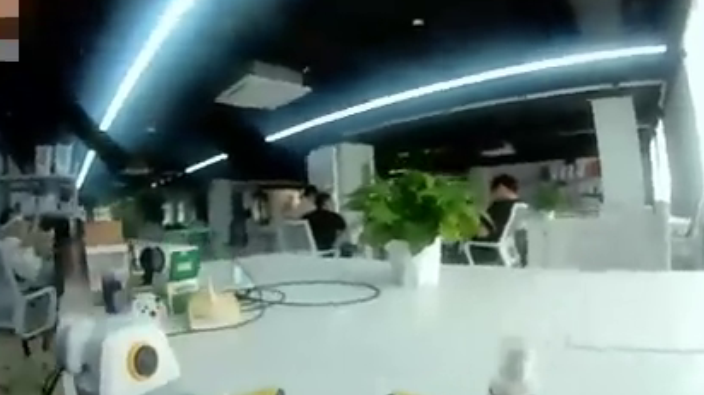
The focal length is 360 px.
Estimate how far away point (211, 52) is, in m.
3.170
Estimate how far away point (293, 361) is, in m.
0.501
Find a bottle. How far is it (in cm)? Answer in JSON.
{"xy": [510, 389], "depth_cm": 20.3}
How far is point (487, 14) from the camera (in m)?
2.696
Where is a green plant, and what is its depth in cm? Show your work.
Pixel: (419, 209)
Endpoints: (365, 224), (470, 195)
Span in the image = sqrt((470 - 365)**2 + (224 - 195)**2) = 109 px
Real span ~ 28.7 cm
Depth = focal length * real span / span in the image = 360 * 28.7 / 109 = 94.8 cm
